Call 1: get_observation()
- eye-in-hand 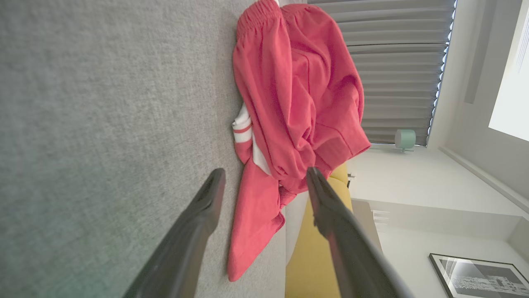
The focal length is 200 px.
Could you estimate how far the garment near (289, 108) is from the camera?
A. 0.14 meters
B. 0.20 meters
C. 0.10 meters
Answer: A
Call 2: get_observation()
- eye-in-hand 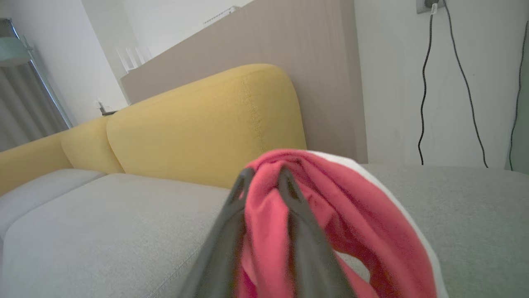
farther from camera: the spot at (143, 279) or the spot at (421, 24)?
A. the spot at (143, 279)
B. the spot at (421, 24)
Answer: B
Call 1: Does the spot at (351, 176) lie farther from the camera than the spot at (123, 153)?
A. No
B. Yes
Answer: B
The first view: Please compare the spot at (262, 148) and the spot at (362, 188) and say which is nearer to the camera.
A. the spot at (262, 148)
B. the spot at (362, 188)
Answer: A
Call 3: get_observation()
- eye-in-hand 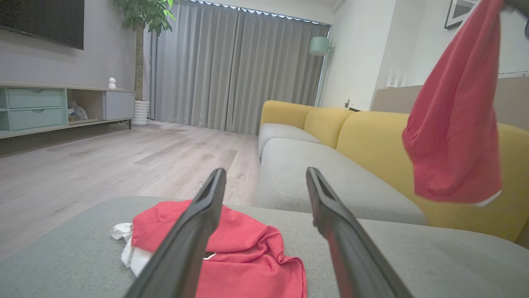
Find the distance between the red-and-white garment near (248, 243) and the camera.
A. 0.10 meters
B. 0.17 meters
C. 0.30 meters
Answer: C
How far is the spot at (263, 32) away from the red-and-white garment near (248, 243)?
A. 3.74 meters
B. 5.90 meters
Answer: A
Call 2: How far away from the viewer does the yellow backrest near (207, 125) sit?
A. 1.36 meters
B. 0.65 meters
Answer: B
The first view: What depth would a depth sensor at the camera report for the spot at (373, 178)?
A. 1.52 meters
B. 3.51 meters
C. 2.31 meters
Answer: C
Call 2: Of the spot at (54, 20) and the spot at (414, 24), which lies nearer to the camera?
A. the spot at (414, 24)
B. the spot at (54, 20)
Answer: A
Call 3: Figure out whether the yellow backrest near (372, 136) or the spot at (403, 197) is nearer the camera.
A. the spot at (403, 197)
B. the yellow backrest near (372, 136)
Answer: A
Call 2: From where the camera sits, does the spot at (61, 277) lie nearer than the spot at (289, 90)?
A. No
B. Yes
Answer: B
